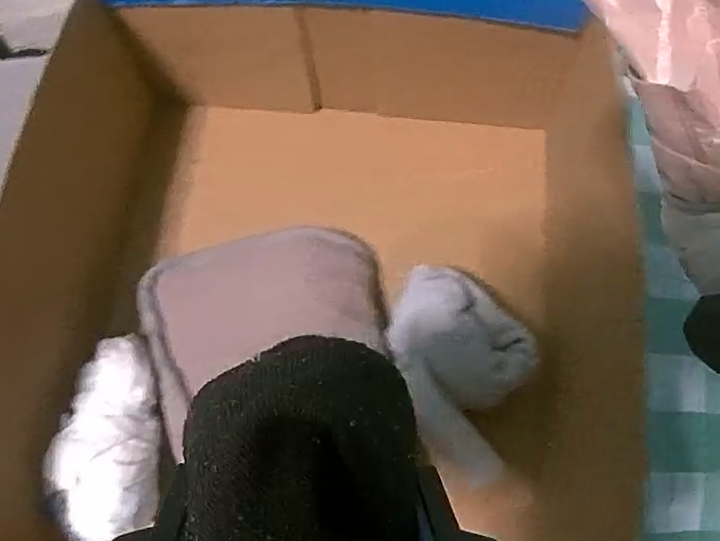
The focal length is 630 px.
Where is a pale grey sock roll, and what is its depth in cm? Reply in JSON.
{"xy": [466, 336], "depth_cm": 24.1}
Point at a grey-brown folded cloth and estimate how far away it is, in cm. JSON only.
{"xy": [266, 284], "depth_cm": 27.3}
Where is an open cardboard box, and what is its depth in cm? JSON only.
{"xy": [61, 202], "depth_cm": 25.1}
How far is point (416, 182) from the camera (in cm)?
30.7
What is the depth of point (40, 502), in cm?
24.8
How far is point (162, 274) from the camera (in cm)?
28.8
